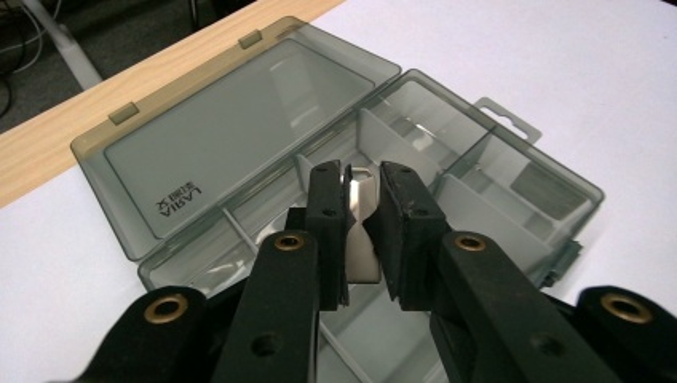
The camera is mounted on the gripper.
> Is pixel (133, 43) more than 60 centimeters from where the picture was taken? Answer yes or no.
Yes
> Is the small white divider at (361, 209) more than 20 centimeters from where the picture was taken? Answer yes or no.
No
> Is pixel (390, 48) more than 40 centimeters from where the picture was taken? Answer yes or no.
No
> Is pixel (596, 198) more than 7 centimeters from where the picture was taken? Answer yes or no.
Yes
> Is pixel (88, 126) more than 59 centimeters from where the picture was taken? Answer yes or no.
No
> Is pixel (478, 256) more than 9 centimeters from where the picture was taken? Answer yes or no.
No
